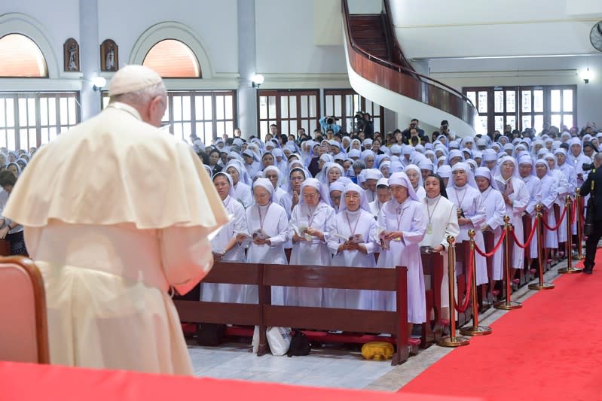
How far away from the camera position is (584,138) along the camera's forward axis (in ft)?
68.5

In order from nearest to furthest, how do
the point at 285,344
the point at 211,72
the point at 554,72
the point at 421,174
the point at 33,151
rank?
1. the point at 285,344
2. the point at 421,174
3. the point at 33,151
4. the point at 211,72
5. the point at 554,72

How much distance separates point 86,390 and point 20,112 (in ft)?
67.4

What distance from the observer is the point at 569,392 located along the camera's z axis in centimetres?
729

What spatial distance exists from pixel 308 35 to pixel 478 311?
18.1 metres

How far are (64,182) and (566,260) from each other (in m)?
11.9

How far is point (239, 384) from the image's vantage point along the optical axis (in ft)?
9.18

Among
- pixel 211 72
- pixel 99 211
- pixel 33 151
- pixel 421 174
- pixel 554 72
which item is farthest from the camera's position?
pixel 554 72

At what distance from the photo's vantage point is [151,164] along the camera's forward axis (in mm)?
3811

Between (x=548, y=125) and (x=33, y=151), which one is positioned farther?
(x=548, y=125)

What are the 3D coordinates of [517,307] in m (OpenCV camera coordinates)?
(2.54, 1.26, 11.09)

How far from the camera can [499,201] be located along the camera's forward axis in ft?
38.5

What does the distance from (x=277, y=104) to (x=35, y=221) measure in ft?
79.3

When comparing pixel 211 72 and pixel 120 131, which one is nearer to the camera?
pixel 120 131

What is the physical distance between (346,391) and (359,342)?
21.7 feet

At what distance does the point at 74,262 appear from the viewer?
12.4ft

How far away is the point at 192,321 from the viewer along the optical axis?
970 centimetres

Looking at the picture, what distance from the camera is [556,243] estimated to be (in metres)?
14.1

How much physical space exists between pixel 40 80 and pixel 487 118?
51.2ft

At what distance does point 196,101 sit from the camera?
1035 inches

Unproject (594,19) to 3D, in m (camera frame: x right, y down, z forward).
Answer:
(7.68, -4.76, 24.73)

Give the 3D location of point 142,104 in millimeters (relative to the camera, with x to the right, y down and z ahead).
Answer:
(-674, -411, 4020)

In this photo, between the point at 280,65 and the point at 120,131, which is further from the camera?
the point at 280,65
